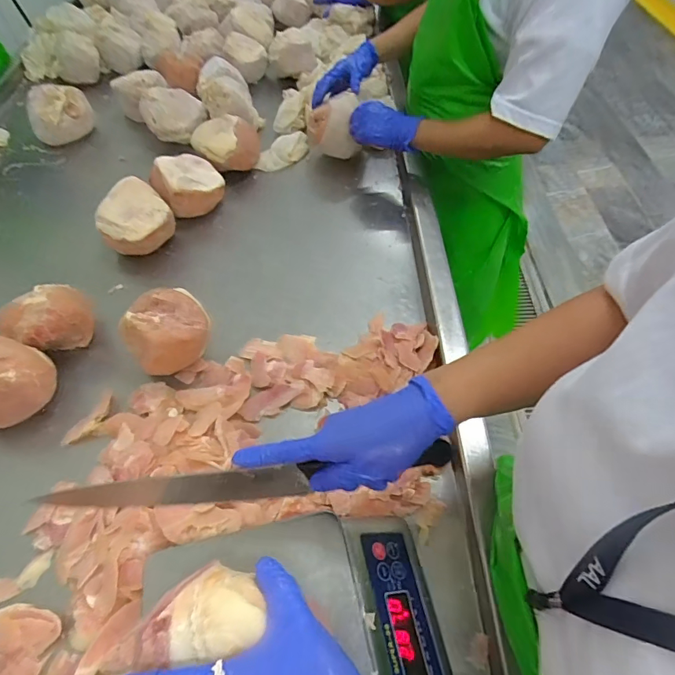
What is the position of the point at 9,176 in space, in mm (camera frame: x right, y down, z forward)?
(-732, -358, 960)

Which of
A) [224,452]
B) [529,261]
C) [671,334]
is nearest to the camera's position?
[671,334]

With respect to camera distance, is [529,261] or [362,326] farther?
[529,261]

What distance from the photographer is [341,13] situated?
1.316 metres

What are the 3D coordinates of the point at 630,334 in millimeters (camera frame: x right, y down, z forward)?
(159, -2, 242)

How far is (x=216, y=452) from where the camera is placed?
0.546 m

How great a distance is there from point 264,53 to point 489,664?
1.399m

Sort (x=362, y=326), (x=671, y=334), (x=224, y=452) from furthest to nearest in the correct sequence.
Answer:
1. (x=362, y=326)
2. (x=224, y=452)
3. (x=671, y=334)

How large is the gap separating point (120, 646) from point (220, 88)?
1001mm

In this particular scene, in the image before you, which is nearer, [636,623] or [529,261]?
[636,623]

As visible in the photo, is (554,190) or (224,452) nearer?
(224,452)

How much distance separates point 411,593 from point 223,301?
1.657 feet

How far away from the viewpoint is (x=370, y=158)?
2.991 ft

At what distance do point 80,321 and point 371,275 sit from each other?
1.507 ft

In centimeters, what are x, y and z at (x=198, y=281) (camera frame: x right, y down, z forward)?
(-23.9, -9.6, 74.4)

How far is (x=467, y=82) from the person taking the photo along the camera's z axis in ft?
2.456

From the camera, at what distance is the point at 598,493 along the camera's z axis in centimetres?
22.4

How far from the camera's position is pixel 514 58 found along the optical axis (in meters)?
0.621

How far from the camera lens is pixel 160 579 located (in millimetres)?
389

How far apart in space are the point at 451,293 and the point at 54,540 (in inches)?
23.74

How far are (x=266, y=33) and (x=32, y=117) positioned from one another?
71.9 cm

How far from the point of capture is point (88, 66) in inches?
46.29

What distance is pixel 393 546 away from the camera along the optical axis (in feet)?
1.480
